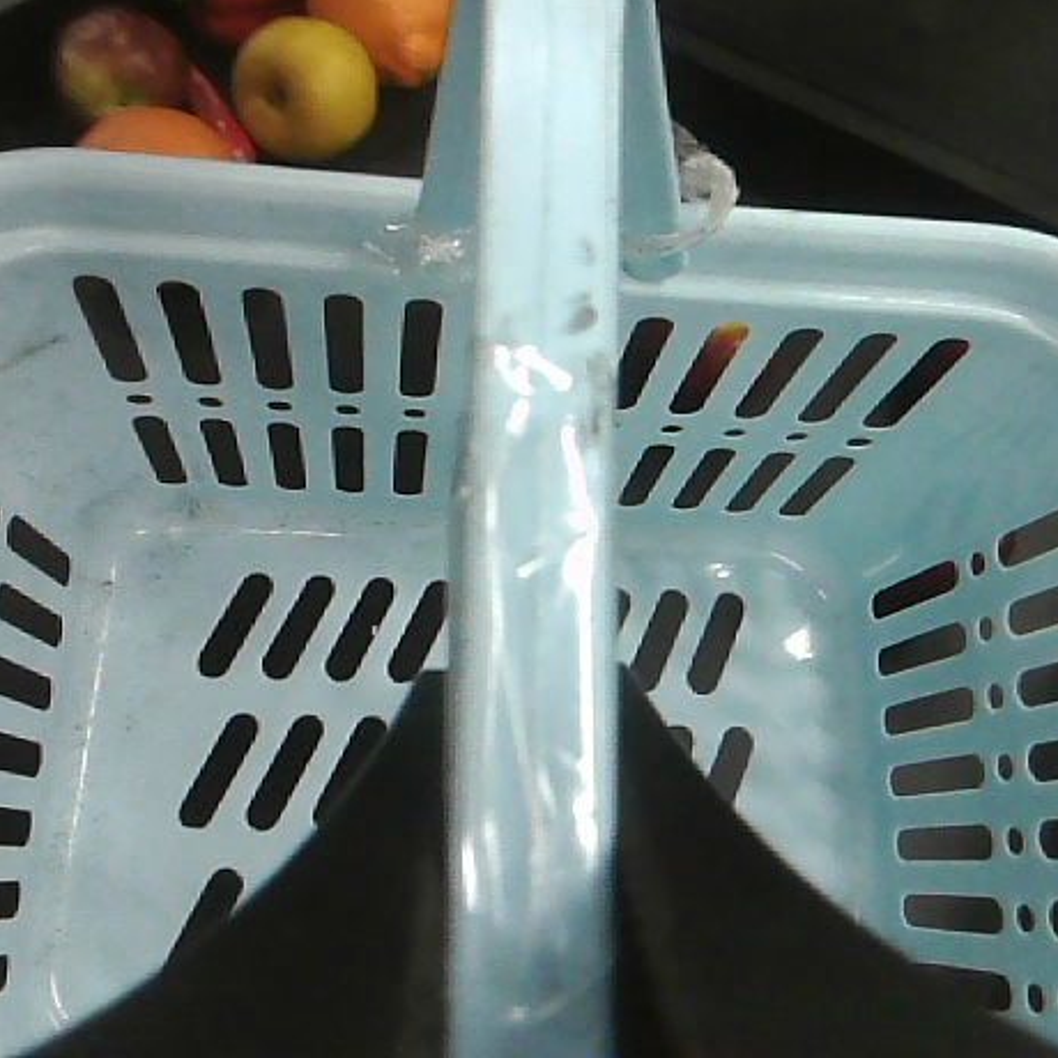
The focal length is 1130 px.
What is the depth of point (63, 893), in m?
0.292
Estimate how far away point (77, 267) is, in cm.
22.3
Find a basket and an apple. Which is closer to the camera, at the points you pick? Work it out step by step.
Basket: pixel (164, 424), depth ≈ 28.8 cm
Apple: pixel (118, 58), depth ≈ 63.4 cm
Compare the depths: 28.8 < 63.4
Closer to the camera: basket
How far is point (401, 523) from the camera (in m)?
0.338
